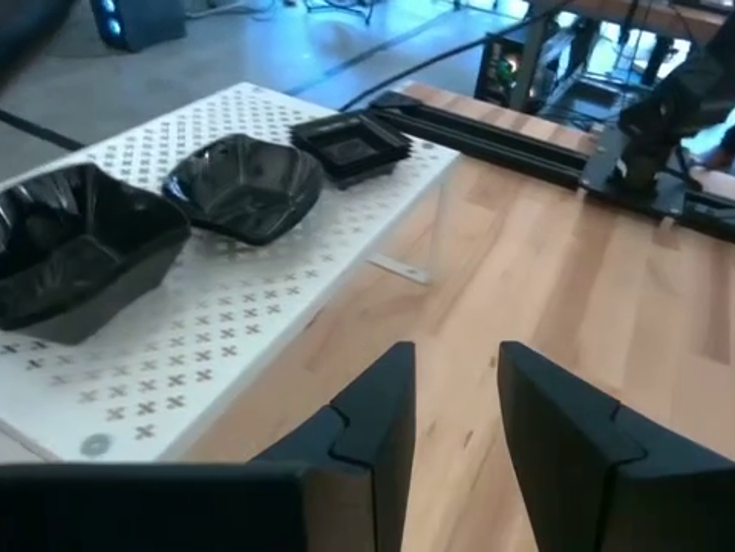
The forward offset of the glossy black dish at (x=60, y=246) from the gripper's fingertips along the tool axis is 6 inches.
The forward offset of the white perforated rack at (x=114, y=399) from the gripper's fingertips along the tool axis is 3 inches.
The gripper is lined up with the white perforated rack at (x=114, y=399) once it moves 5 inches left and 2 inches down.
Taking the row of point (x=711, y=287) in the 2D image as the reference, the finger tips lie below it.
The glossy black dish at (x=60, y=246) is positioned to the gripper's left.
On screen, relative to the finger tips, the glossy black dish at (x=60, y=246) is higher.
